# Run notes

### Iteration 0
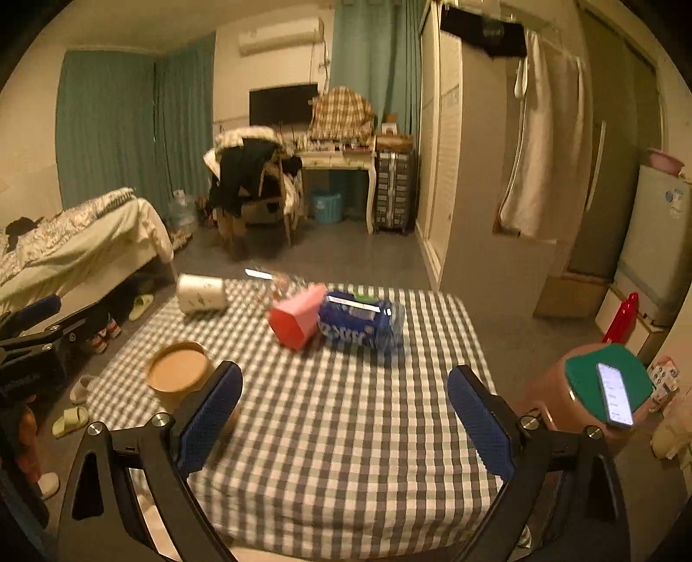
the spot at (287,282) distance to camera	0.43 m

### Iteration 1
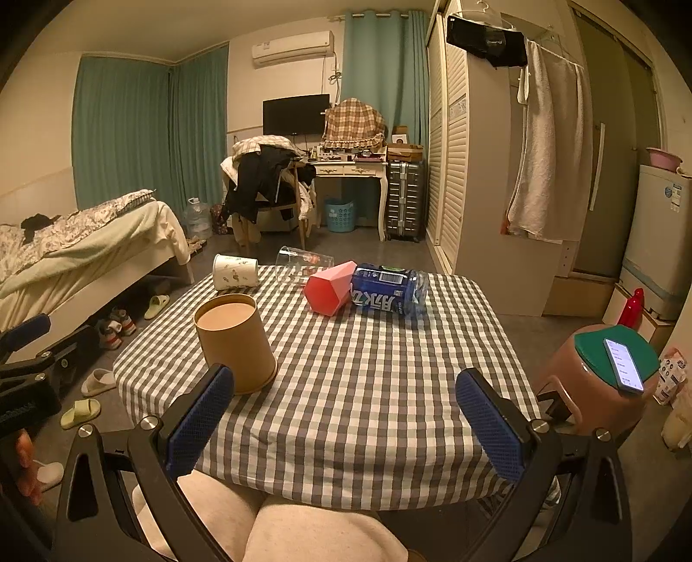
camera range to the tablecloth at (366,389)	0.28 m
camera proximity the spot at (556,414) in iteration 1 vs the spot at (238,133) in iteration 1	the spot at (556,414) in iteration 1
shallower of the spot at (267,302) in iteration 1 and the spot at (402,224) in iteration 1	the spot at (267,302) in iteration 1
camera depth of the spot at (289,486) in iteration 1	0.20 m
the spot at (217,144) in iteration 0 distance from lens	1.39 m
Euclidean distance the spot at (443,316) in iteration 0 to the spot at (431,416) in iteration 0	0.21 m
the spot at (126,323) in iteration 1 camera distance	1.08 m
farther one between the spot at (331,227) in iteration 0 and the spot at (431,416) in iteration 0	the spot at (331,227) in iteration 0
